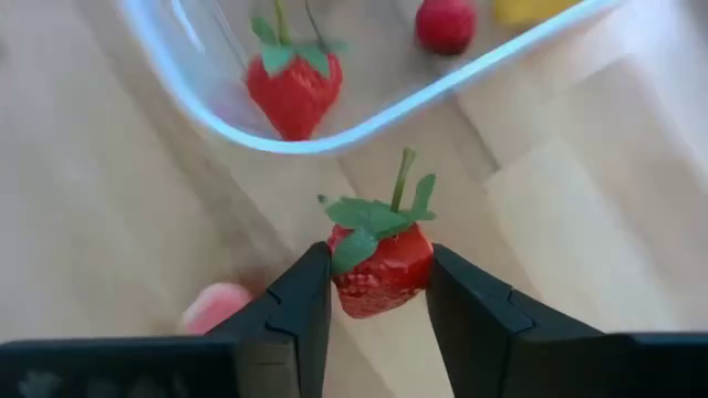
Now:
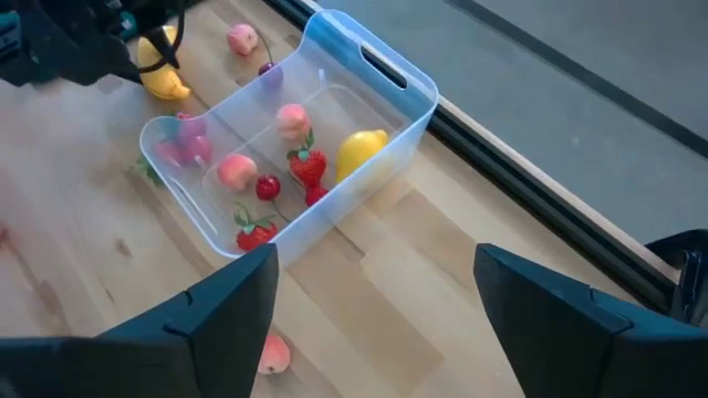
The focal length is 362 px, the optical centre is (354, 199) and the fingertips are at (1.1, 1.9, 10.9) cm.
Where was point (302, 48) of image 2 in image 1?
out of view
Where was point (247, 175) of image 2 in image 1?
out of view
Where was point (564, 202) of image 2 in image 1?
out of view
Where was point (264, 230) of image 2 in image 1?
[316, 79]
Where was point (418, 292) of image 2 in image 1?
[583, 264]
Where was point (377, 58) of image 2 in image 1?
out of view
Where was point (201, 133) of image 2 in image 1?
out of view
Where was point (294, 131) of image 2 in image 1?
out of view
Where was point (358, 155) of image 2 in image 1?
out of view
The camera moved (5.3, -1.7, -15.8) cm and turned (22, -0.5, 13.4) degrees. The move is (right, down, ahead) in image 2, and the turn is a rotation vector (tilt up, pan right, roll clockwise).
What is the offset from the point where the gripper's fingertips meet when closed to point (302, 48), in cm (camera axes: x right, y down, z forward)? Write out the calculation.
Match in image 1: out of view, so can't triangulate
Depth ≈ 31.9 cm
Right of the camera = (x - centre x) × depth / focal length = (302 - 354) × 31.9 / 362 = -4.6 cm
Down from the camera = (y - centre y) × depth / focal length = (48 - 199) × 31.9 / 362 = -13.3 cm
From the fingertips = (right, down, depth) - fingertips = (-4.6, -13.3, 31.9) - (1.1, 1.9, 10.9) = (-5.7, -15.2, 21.0) cm
Between the fingers? no
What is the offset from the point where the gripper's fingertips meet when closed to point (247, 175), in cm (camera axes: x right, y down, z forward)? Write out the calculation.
Match in image 1: out of view, so can't triangulate
Depth ≈ 31.0 cm
Right of the camera = (x - centre x) × depth / focal length = (247 - 354) × 31.0 / 362 = -9.2 cm
Down from the camera = (y - centre y) × depth / focal length = (175 - 199) × 31.0 / 362 = -2.1 cm
From the fingertips = (right, down, depth) - fingertips = (-9.2, -2.1, 31.0) - (1.1, 1.9, 10.9) = (-10.3, -4.0, 20.1) cm
Between the fingers? no
